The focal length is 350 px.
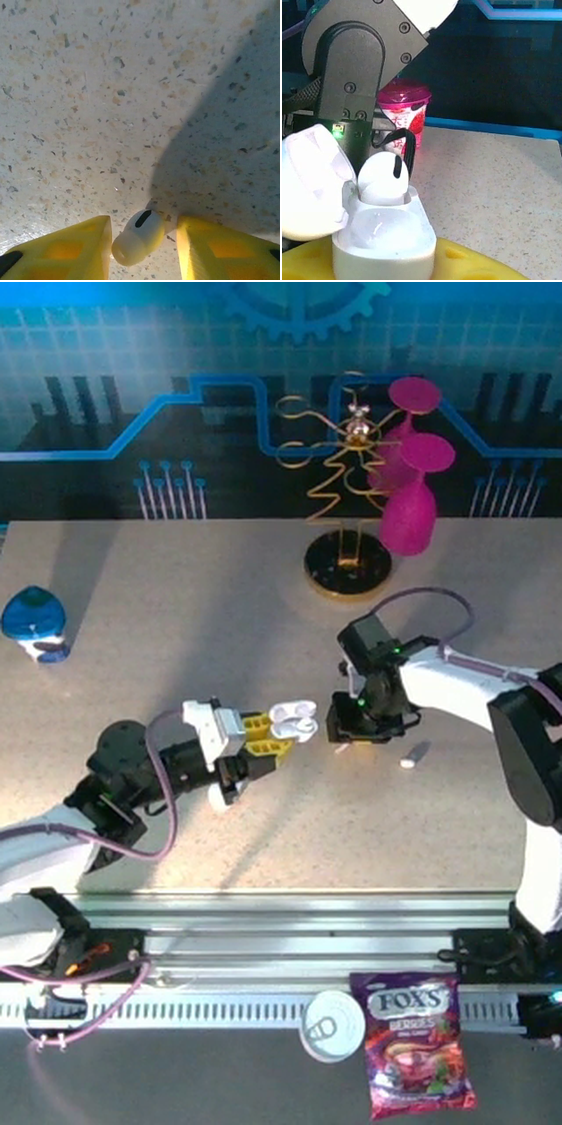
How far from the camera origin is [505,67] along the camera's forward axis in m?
0.68

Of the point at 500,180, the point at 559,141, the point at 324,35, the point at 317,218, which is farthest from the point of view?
the point at 559,141

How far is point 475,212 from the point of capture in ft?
1.51

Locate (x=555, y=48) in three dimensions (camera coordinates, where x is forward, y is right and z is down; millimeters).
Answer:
(650, 236, -164)

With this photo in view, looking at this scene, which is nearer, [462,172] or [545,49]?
[462,172]

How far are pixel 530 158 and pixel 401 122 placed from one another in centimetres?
21.7

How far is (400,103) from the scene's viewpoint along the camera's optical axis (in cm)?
53.8

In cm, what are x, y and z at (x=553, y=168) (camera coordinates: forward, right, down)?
(56.4, 20.0, 4.4)

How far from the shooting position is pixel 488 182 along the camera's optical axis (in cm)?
52.3

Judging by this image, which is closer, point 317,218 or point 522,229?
point 317,218

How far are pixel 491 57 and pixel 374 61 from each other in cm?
53.4

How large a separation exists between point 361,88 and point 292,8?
0.65 m

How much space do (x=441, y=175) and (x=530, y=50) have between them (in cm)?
30.1

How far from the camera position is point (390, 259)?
0.201ft

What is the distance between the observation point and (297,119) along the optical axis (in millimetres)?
218

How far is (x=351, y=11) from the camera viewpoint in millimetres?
181

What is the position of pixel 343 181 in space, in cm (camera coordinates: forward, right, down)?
(7.5, -1.7, 0.9)

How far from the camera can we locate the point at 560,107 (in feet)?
2.27

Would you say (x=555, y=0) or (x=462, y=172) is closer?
(x=462, y=172)

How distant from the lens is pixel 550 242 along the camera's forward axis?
0.41 m

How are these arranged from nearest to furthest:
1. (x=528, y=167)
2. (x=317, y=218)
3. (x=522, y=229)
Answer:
(x=317, y=218)
(x=522, y=229)
(x=528, y=167)

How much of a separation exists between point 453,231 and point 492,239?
4.5cm

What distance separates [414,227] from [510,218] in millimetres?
405
